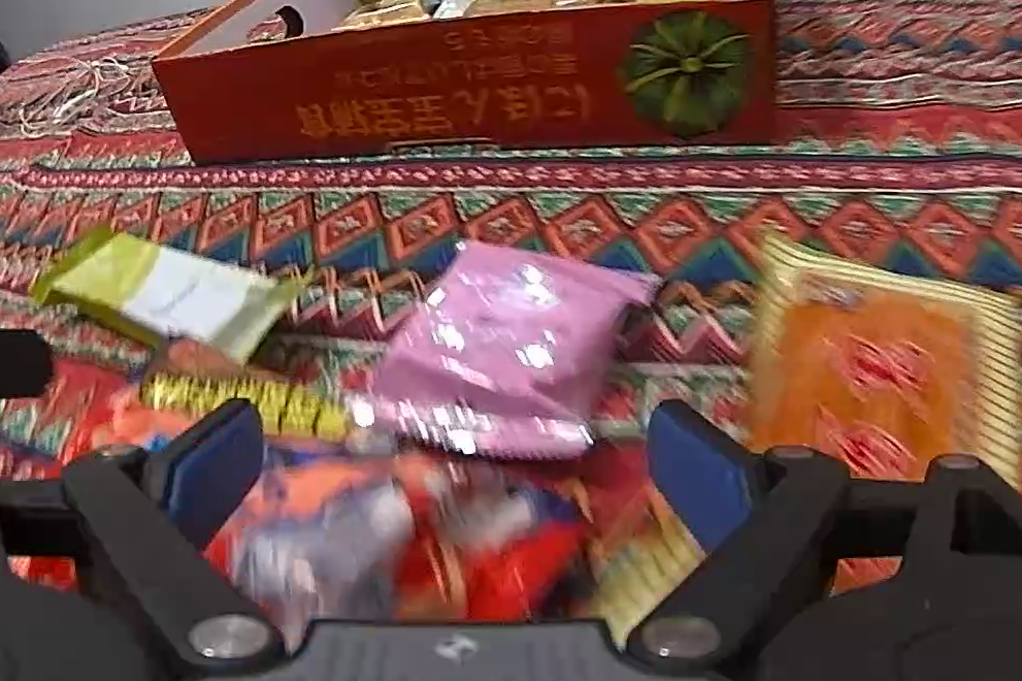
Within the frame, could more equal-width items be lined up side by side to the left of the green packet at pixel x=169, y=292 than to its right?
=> No
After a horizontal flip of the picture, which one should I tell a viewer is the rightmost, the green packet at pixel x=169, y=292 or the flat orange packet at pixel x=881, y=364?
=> The green packet
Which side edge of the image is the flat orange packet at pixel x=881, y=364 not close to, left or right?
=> Left
